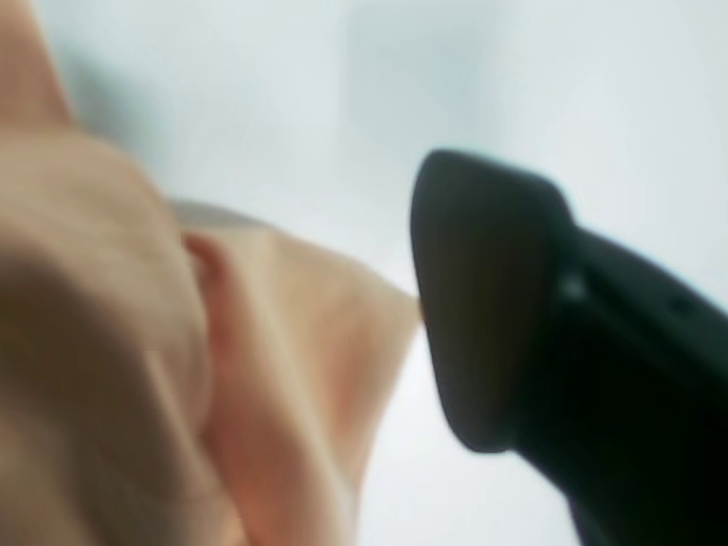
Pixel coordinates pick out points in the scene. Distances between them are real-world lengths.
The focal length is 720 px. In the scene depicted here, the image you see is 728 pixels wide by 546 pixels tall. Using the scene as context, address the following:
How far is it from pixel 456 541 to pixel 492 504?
0.050 feet

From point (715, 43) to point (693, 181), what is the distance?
0.131 feet

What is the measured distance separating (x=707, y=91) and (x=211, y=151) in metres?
0.15

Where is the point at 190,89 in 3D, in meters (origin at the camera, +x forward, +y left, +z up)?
(0.175, 0.044, 0.046)

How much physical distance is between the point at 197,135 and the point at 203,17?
30 millimetres

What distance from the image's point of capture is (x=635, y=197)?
0.23 metres

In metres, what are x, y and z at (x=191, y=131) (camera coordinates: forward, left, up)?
(0.177, 0.044, 0.036)

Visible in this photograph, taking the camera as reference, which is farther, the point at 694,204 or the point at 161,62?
the point at 694,204

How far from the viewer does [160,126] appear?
0.17 metres

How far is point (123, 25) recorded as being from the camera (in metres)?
0.17

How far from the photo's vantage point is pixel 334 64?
189 millimetres

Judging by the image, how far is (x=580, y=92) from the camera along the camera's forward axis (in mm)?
220

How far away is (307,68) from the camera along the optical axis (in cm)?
18.7

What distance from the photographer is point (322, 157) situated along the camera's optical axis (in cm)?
19.2

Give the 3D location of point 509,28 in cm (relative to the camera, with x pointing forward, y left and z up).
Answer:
(20.9, -3.8, 6.7)

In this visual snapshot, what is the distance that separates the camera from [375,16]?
192 millimetres

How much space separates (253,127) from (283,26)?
27 millimetres

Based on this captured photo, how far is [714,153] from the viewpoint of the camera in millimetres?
240
